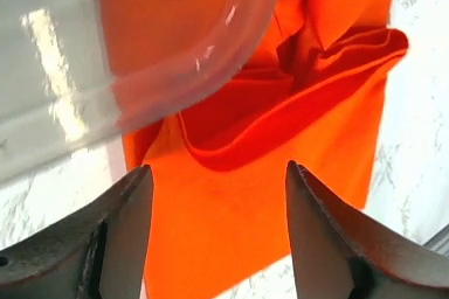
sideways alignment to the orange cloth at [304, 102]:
5 cm to the right
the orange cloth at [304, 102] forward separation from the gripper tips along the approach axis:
10 cm
